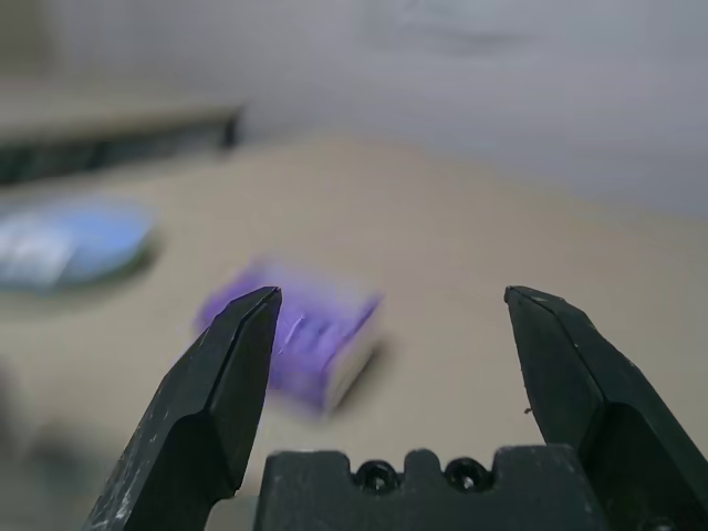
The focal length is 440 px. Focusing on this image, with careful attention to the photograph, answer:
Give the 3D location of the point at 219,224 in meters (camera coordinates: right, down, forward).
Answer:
(-0.209, -0.067, 0.701)

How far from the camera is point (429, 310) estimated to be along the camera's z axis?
0.510 metres

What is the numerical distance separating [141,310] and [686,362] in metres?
0.578

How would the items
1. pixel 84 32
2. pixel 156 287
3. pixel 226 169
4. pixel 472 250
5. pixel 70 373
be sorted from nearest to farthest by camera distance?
pixel 70 373 < pixel 156 287 < pixel 472 250 < pixel 226 169 < pixel 84 32

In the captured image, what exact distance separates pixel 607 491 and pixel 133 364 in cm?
39.5

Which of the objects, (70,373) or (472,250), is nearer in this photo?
(70,373)

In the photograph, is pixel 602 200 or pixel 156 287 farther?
pixel 602 200

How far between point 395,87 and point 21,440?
1.180m

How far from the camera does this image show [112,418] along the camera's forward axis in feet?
1.090

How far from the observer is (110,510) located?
2.44 inches

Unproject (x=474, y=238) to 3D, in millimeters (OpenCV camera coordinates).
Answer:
(204, -45, 721)

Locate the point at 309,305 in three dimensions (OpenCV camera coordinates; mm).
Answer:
(-33, 33, 358)

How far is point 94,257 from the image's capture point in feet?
1.675

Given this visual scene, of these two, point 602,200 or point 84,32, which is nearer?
point 602,200

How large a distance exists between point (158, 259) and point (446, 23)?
946mm

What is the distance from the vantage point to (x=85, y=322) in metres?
0.439

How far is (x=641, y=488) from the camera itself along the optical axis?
72mm

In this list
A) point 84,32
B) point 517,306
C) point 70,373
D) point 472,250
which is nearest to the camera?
point 517,306

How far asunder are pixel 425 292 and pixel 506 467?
492mm

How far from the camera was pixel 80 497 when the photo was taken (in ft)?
0.823

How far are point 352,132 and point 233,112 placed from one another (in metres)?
0.489

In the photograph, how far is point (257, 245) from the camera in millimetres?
636

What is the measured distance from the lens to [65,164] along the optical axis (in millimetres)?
1180
